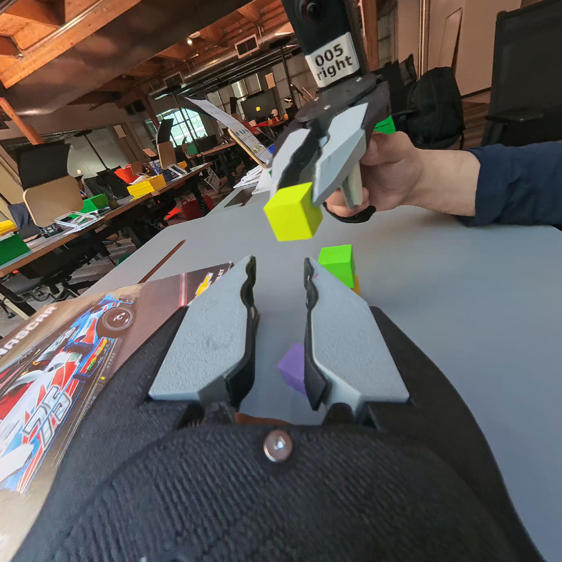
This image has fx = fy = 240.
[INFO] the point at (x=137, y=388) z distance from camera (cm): 6
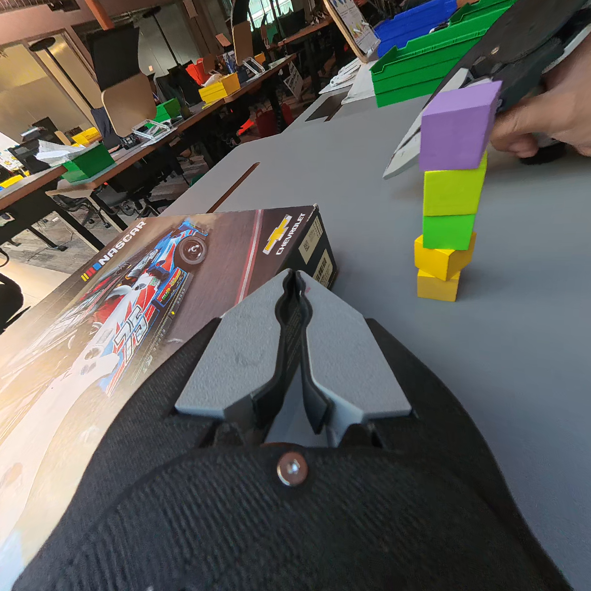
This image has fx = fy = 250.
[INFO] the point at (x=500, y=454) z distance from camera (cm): 12
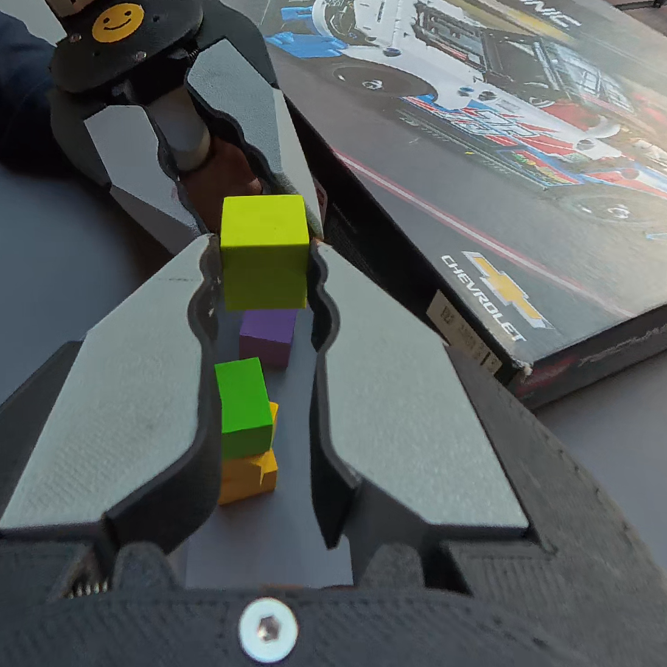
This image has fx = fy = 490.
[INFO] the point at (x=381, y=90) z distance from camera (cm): 29
